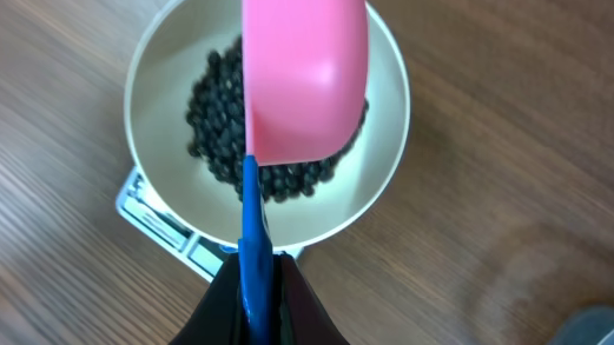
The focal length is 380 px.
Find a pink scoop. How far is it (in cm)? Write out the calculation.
Pixel: (304, 1)
Edge pixels: (243, 51), (368, 51)
Span in the image = 368 − 243 = 125 px
Physical span ≈ 3.9 cm
Depth = focal length × physical span ÷ span in the image = 380 × 3.9 ÷ 125 = 11.9 cm
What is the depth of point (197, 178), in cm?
27.4
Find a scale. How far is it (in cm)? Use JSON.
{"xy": [142, 207], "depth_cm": 32.4}
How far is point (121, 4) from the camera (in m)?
0.351
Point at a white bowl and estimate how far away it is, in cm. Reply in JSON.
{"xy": [193, 27], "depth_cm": 25.7}
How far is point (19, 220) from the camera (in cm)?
36.5
